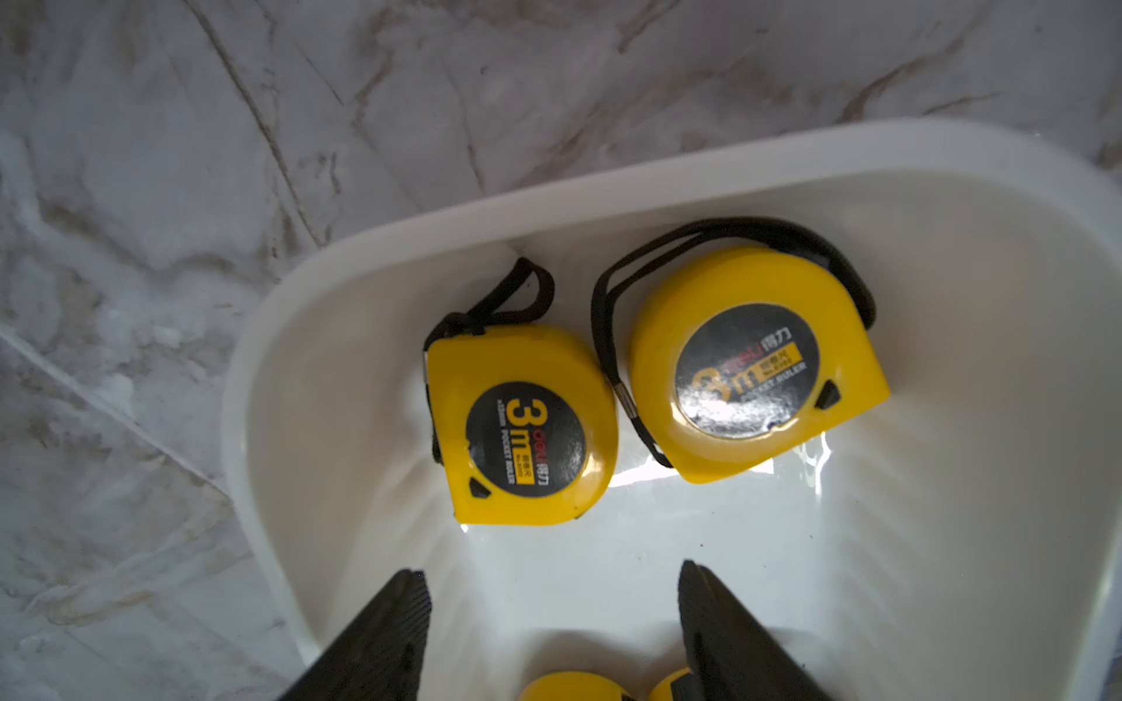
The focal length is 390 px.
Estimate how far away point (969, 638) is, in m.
0.092
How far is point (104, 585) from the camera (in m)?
0.193
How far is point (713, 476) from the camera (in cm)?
11.1
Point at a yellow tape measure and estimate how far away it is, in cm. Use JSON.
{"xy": [520, 392], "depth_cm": 10.7}
